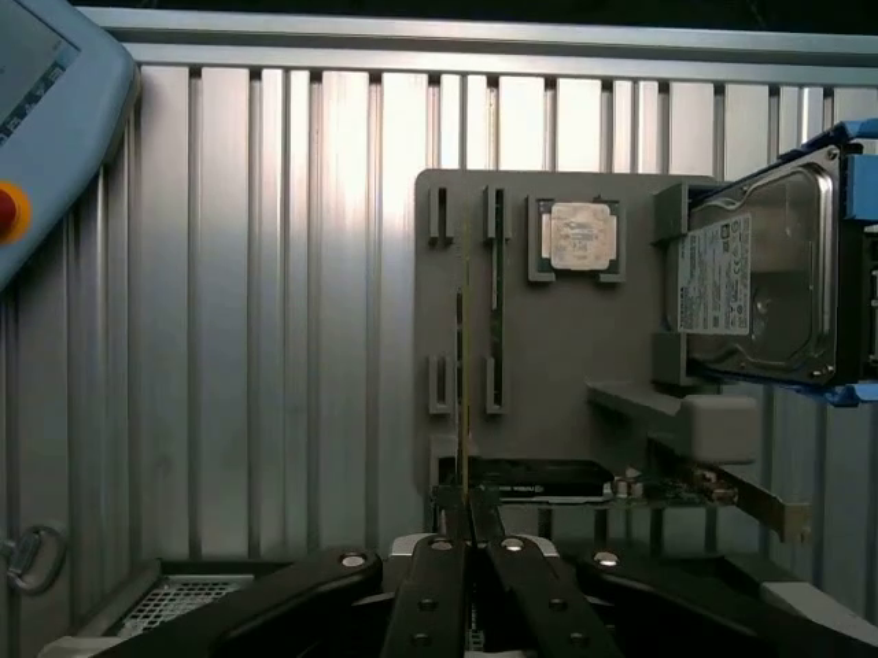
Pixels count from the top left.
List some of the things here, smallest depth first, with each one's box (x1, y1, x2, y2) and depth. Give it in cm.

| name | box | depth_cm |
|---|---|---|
| silver CPU chip | [667, 147, 840, 384] | 26.6 |
| metal ring handle | [7, 524, 67, 596] | 35.1 |

